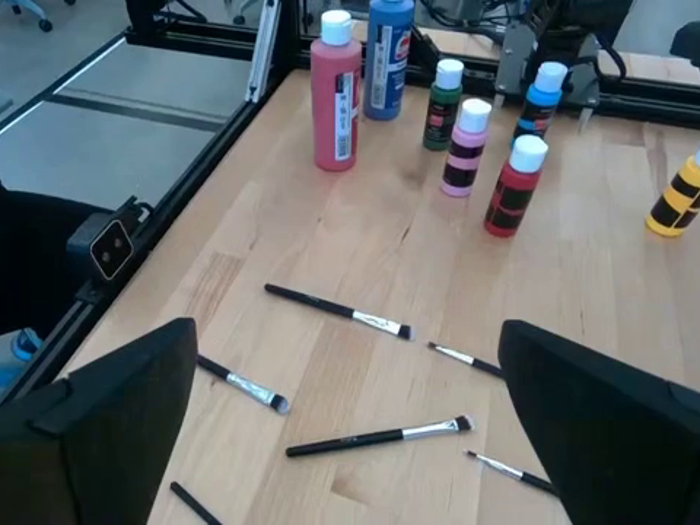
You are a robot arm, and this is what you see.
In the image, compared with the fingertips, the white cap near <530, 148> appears higher.
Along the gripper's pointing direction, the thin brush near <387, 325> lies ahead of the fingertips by 0.26 m.
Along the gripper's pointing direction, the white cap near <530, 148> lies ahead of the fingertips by 0.31 m.
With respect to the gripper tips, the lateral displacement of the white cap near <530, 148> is 0.18 m right.
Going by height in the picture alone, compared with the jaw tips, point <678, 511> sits lower.
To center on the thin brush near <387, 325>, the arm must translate right.
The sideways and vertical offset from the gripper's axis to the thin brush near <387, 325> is 0.06 m right and 0.14 m down.
